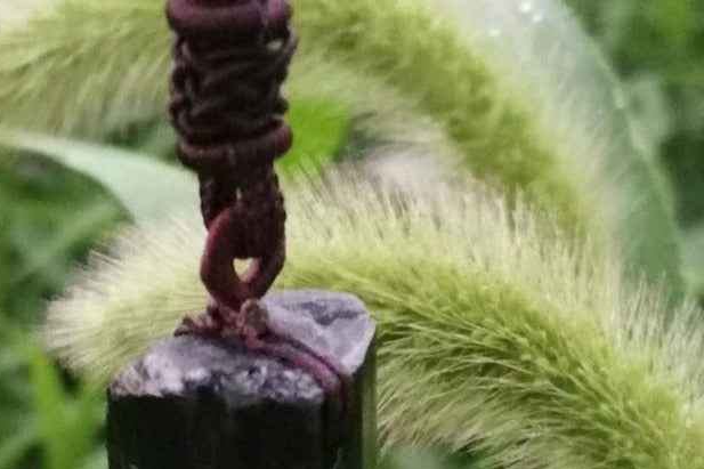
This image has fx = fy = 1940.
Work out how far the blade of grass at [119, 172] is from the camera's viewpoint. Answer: about 6.6 in
